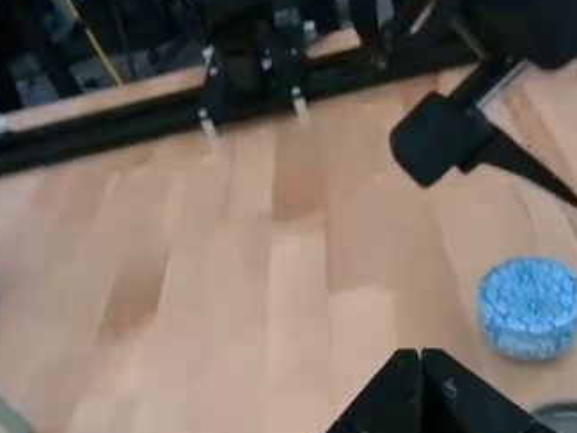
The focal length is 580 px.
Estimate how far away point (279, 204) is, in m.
0.53
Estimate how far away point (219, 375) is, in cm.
40.7
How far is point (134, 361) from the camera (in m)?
0.43
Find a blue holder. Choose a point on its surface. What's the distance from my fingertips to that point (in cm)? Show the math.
Where the fingertips would meet: pixel (415, 375), depth ≈ 11.0 cm
Blue holder: pixel (531, 293), depth ≈ 35.0 cm
Forward = object depth - fingertip depth = 35.0 - 11.0 = 24.0 cm
Right of the fingertips ≈ 9.3 cm
Down from the fingertips ≈ -0.7 cm
Straight-line distance = sqrt(forward^2 + right^2 + down^2) = sqrt(24.0^2 + 9.3^2 + (-0.7)^2) = 25.7 cm
